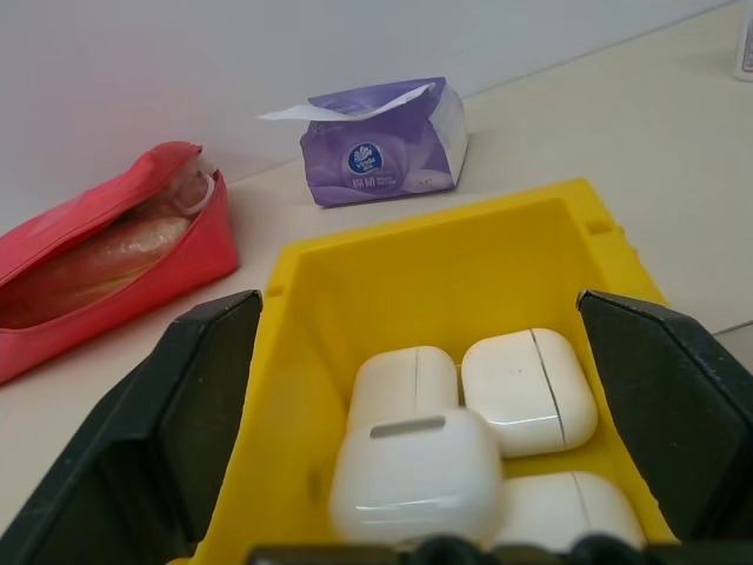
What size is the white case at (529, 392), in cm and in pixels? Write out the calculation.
Real size ≈ 4.1 cm
Opposite edges: (466, 406), (585, 381)
Size in the image = √((585 - 466)² + (406 - 381)²) = 122 px
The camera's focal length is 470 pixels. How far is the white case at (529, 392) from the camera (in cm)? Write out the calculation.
Depth = focal length × real size / size in the image = 470 × 4.1 / 122 = 15.8 cm
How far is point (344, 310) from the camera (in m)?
0.193
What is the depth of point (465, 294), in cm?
18.3
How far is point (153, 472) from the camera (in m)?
0.060
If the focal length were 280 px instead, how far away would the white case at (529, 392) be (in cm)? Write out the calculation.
Depth = focal length × real size / size in the image = 280 × 4.1 / 122 = 9.4 cm
